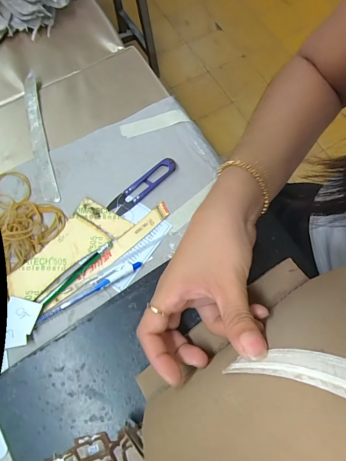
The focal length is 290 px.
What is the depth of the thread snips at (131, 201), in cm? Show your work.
Opposite edges: (112, 212), (174, 161)
Actual span ≈ 9.5 cm
Span in the image = √((174 − 112)² + (212 − 161)²) = 80 px
Distance from the camera = focal length × actual span ÷ span in the image = 290 × 9.5 ÷ 80 = 34.4 cm
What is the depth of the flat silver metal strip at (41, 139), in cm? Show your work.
Opposite edges: (27, 75), (54, 203)
Actual span ≈ 16.4 cm
Span in the image = √((54 − 27)² + (203 − 75)²) = 131 px
Distance from the camera = focal length × actual span ÷ span in the image = 290 × 16.4 ÷ 131 = 36.3 cm
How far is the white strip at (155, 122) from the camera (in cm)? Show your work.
Opposite edges: (120, 132), (186, 114)
Actual span ≈ 8.7 cm
Span in the image = √((186 − 120)² + (132 − 114)²) = 68 px
Distance from the camera = focal length × actual span ÷ span in the image = 290 × 8.7 ÷ 68 = 37.1 cm
